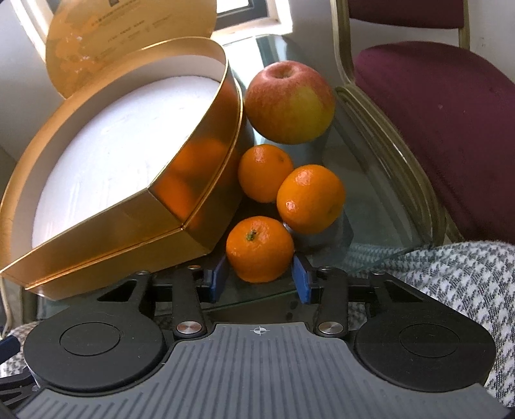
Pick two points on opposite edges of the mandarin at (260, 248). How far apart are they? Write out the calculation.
Physical span ≈ 3.6 cm
Endpoints: (231, 265), (288, 232)
Span in pixels = sqrt((288 - 231)^2 + (265 - 232)^2) = 66 px
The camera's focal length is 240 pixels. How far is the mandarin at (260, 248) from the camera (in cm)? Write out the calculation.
Depth = focal length * physical span / span in pixels = 240 * 3.6 / 66 = 13.1 cm
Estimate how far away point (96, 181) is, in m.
0.238
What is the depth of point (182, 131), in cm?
23.8
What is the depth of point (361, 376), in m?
0.040
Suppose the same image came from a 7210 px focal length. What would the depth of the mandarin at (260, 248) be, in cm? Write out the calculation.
Depth = focal length * physical span / span in pixels = 7210 * 3.6 / 66 = 393.3 cm
